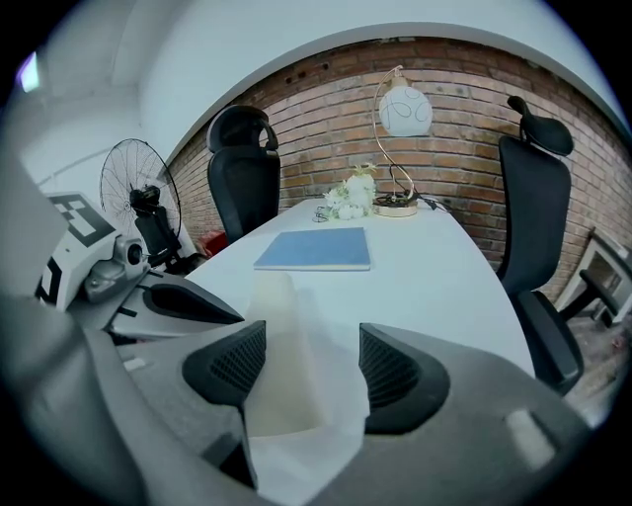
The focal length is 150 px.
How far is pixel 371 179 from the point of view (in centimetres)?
37.6

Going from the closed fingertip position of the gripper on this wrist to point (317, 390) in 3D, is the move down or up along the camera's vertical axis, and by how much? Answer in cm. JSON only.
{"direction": "down", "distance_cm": 6.9}

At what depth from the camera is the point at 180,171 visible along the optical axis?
131.1cm

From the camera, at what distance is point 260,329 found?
8.5cm

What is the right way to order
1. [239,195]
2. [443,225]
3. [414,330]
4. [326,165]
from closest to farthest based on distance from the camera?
[414,330] < [443,225] < [239,195] < [326,165]

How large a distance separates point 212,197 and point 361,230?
1.279 ft

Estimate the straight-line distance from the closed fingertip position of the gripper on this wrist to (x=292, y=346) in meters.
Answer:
0.06

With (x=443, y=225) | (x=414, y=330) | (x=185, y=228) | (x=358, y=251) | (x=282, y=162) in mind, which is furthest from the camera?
(x=185, y=228)

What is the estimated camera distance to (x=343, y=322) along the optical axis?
16.0 cm

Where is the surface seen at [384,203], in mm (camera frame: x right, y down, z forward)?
(222, -145, 412)

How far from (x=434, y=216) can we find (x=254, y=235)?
540 mm

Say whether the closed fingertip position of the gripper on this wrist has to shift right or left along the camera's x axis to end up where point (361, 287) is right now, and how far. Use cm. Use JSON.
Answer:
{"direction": "right", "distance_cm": 7.9}

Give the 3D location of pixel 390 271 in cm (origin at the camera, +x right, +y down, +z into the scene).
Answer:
(12.4, 3.1, 21.6)

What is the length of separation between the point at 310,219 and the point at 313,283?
0.942ft

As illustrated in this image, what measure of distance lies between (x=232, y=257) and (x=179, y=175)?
77.69 inches

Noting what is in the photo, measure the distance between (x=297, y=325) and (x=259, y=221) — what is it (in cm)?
51.4

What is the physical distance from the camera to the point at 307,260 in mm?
268

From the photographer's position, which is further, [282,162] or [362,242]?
[282,162]

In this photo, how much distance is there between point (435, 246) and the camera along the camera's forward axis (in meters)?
0.24

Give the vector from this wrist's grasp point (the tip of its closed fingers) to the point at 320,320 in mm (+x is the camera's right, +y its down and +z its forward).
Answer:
(18, 30, 62)

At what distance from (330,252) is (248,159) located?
0.40m

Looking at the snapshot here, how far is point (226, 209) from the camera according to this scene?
15.21 inches

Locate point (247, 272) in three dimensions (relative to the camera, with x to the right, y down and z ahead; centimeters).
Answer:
(-12.6, 4.2, 28.3)

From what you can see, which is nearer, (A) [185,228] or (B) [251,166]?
(B) [251,166]

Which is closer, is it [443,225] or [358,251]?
[358,251]

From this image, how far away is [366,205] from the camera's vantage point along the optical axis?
16.14 inches

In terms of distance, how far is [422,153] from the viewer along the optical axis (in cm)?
45.7
